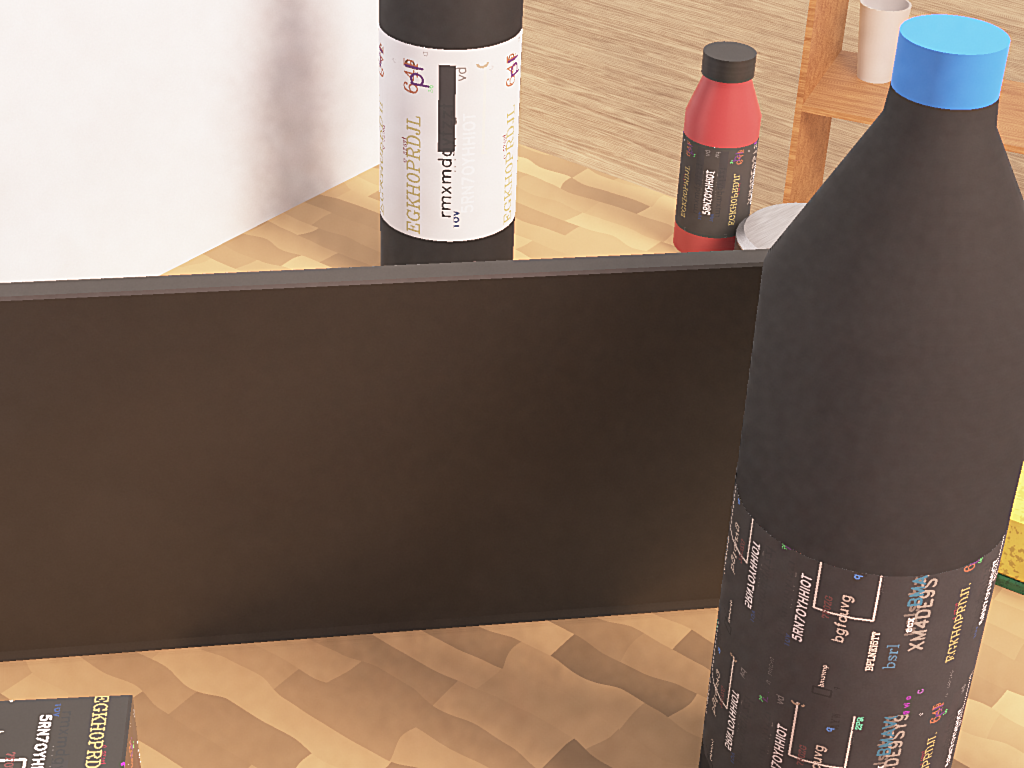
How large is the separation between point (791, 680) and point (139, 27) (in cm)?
52.6

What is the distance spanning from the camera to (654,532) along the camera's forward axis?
695mm

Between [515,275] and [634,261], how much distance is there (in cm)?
4.1

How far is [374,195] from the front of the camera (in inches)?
42.10

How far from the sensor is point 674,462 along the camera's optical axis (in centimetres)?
65.9

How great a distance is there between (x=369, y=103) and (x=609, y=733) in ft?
1.711

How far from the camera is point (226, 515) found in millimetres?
646

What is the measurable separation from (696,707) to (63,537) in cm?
25.8

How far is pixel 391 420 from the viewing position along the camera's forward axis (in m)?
0.615

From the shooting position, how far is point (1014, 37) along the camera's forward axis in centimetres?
332.3

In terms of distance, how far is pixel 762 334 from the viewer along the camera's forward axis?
1.705 ft

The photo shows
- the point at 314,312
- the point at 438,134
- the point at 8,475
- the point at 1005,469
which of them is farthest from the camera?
the point at 438,134

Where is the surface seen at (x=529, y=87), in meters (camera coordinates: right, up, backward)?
(0.031, 0.523, -3.038)

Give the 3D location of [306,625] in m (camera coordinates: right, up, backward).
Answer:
(-0.085, -0.100, -0.713)

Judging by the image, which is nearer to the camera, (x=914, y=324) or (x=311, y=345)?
(x=914, y=324)

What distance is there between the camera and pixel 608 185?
1092 millimetres

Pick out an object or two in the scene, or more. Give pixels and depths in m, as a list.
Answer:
- laptop (367, 448): 0.626 m

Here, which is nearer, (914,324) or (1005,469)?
(914,324)
